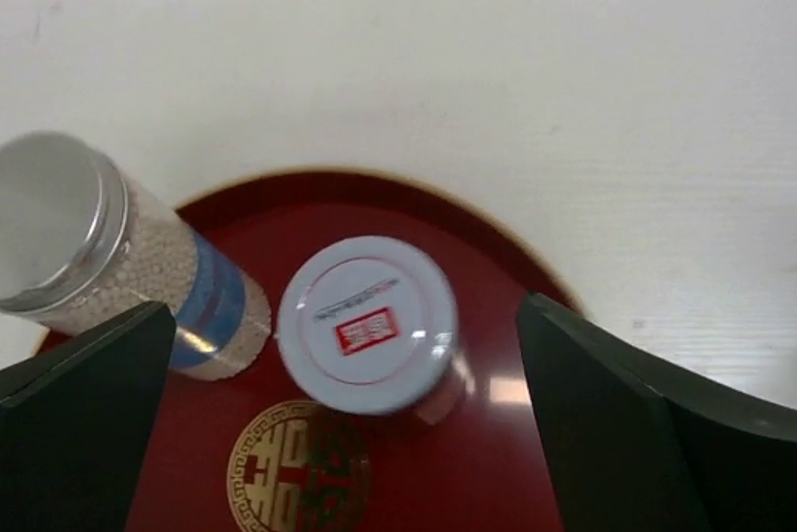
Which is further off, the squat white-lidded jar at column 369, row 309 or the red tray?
The red tray is the farther one.

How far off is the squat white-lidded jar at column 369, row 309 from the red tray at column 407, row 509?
The distance is about 11.8 cm.

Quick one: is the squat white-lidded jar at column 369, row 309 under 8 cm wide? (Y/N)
Y

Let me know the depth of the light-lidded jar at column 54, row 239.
Around 17.7 cm.

